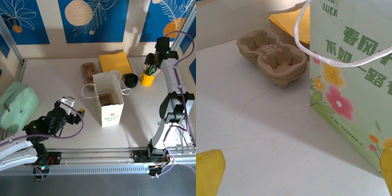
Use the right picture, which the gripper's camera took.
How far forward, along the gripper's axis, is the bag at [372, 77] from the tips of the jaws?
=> 10.2 cm
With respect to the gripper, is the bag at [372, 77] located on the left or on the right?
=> right
